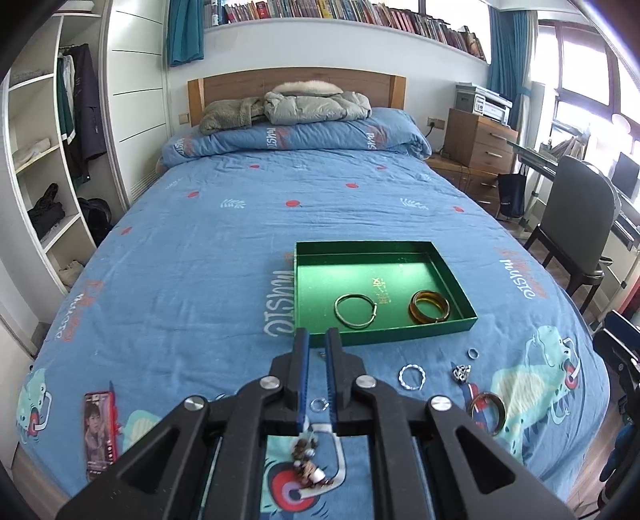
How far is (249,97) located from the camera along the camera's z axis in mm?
1350

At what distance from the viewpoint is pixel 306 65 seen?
1.269m

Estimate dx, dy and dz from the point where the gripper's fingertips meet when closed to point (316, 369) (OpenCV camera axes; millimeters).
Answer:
(-1, 103, 189)

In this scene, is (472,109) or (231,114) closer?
(231,114)

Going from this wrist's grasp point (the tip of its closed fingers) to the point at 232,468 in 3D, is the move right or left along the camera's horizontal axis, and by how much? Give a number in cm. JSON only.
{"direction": "left", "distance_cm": 1.8}

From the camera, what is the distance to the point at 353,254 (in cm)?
50.5

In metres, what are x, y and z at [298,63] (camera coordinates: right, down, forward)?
(-0.130, -1.432, 1.256)

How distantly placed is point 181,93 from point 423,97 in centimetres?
186.3

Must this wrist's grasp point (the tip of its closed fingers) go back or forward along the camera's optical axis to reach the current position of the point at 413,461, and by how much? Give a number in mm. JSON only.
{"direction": "back", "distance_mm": 90}

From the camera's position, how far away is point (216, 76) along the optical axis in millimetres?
1212

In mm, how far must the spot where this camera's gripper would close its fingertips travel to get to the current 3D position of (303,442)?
206

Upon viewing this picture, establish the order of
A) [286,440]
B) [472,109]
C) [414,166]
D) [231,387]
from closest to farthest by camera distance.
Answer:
[286,440]
[231,387]
[414,166]
[472,109]

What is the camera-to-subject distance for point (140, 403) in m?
0.253

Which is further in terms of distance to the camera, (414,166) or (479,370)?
(414,166)

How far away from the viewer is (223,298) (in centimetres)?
41.0

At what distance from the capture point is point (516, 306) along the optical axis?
39.3 centimetres

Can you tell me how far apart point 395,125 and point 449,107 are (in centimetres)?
86.1

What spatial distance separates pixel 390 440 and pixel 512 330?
475 mm

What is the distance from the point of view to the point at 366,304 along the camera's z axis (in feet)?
1.329

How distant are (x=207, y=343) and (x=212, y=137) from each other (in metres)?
1.188

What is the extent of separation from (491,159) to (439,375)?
6.257ft

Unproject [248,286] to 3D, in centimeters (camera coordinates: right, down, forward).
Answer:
(-12.3, 3.0, 43.2)

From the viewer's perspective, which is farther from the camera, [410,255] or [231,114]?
[231,114]

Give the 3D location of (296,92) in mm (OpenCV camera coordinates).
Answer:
(-118, -1010, 1131)

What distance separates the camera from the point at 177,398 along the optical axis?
0.271m

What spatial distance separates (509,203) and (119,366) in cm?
216.9

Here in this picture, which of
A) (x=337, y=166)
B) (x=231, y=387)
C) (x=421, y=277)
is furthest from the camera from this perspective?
(x=337, y=166)
